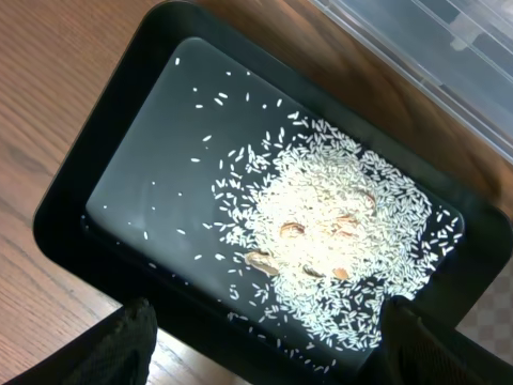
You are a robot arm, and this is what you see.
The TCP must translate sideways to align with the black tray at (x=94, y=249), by 12.7 cm left.
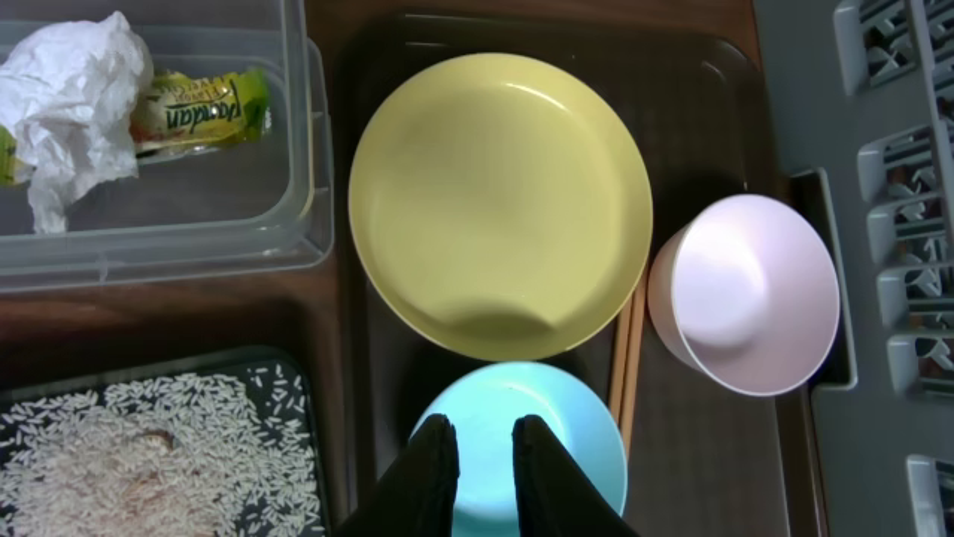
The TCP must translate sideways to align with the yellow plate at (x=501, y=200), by 1.3 cm right.
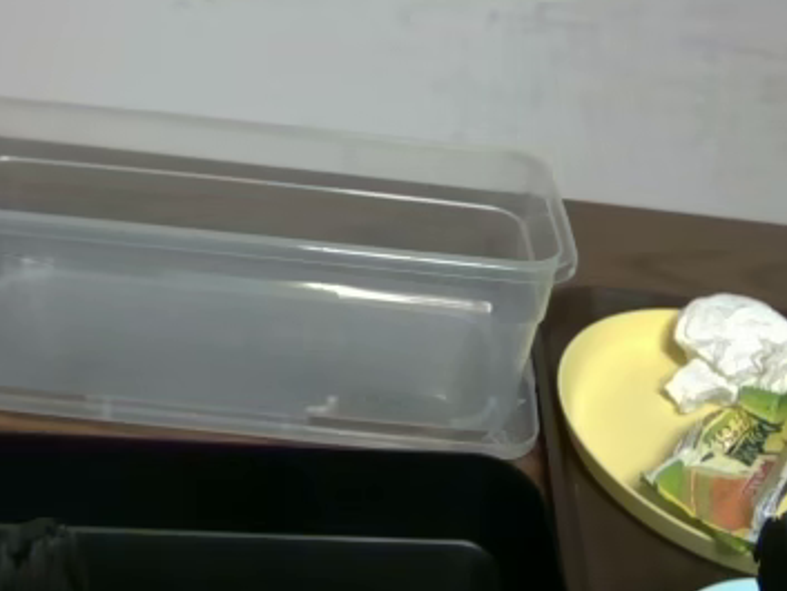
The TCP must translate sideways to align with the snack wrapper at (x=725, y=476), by 14.2 cm right.
